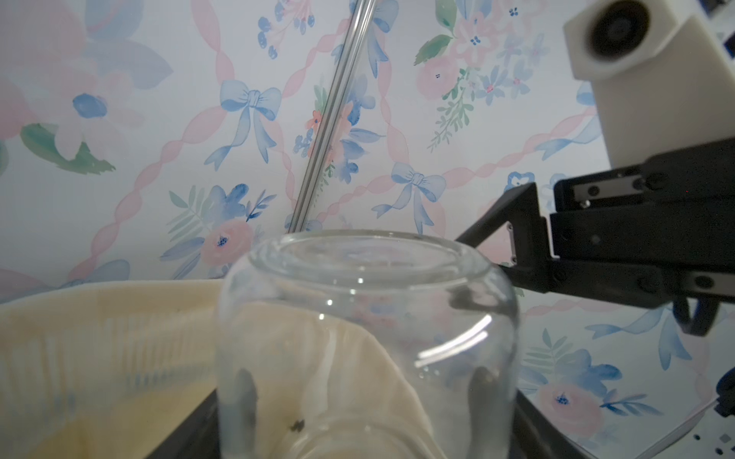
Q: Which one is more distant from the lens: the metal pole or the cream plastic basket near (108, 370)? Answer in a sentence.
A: That's the metal pole.
